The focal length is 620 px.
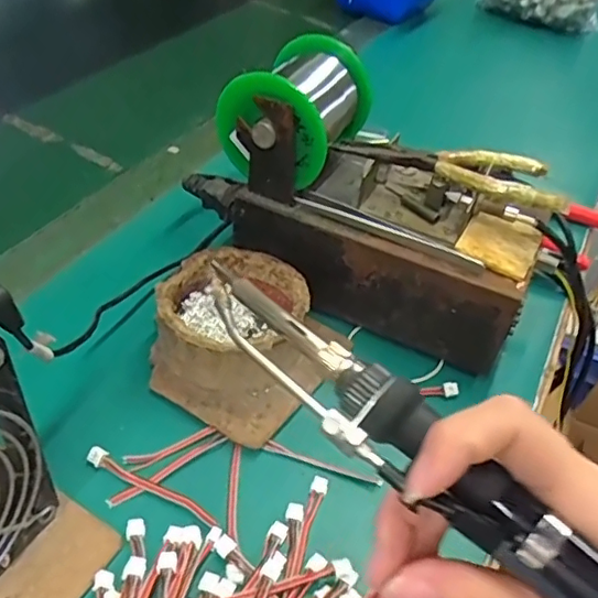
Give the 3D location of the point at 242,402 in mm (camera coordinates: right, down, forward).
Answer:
(-31, 56, 336)

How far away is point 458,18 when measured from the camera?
81.7 cm

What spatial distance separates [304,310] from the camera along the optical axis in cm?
34.6

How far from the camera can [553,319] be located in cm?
58.0

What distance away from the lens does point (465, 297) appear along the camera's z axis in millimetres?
342

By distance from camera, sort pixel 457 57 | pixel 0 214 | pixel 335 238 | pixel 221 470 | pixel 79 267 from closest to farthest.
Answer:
pixel 221 470 → pixel 335 238 → pixel 79 267 → pixel 0 214 → pixel 457 57

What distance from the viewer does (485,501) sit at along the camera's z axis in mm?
189

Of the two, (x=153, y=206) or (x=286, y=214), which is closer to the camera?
(x=286, y=214)

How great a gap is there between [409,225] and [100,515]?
228 mm

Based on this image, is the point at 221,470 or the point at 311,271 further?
the point at 311,271

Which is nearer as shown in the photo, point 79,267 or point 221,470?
point 221,470

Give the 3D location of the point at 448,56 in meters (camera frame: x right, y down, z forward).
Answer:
(0.205, -0.332, 0.844)

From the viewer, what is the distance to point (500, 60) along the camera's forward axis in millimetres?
809

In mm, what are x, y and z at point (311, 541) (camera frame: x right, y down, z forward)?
(6, 114, 288)

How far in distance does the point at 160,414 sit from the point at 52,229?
185mm

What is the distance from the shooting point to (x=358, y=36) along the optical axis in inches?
34.69

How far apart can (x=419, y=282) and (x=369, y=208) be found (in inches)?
2.33

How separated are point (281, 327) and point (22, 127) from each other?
0.426 metres

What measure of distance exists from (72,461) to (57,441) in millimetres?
18

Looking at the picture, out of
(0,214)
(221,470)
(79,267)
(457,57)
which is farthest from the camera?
(457,57)

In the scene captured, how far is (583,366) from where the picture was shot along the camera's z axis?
447 mm

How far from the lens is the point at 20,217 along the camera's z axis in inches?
19.21
